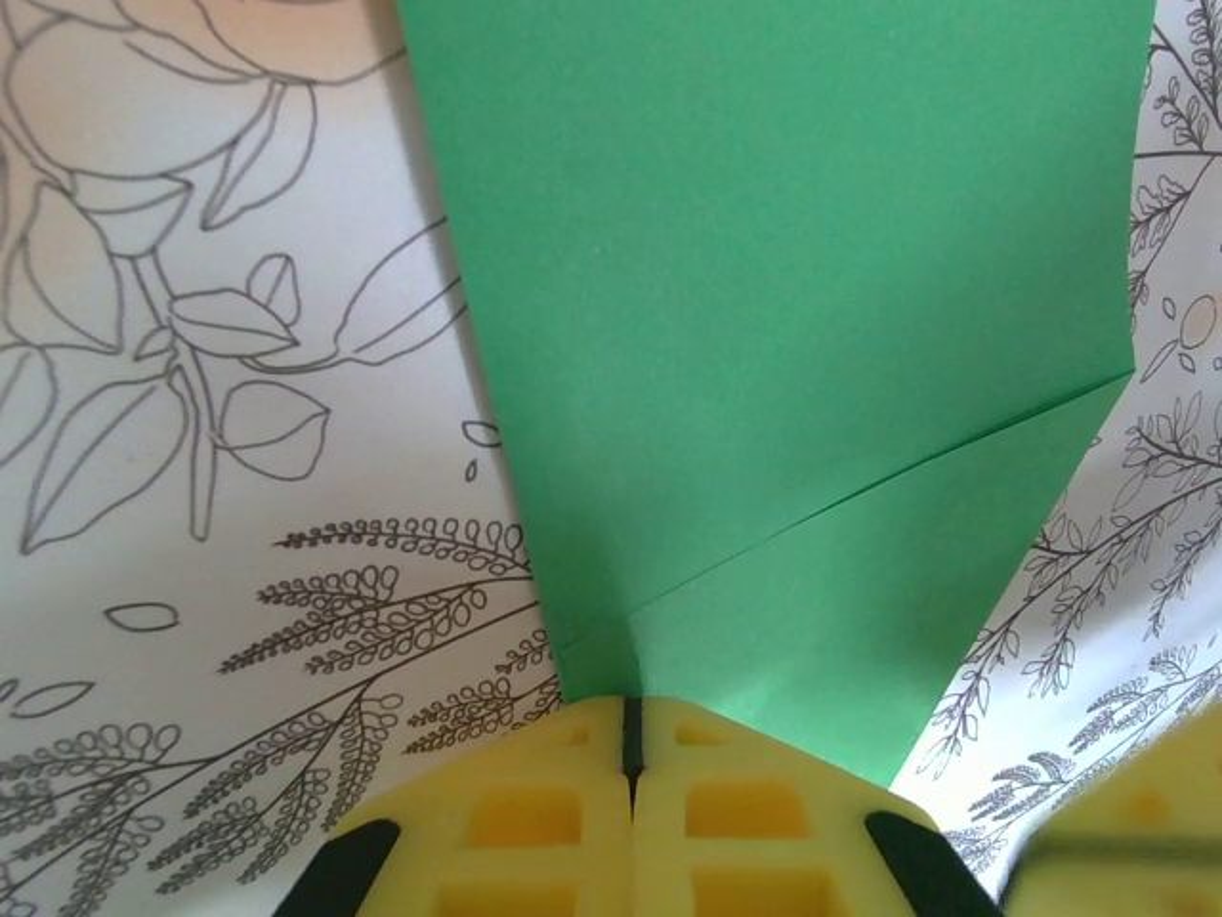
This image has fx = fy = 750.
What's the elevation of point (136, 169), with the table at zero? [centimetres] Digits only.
0.0
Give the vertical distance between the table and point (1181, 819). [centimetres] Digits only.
3.9
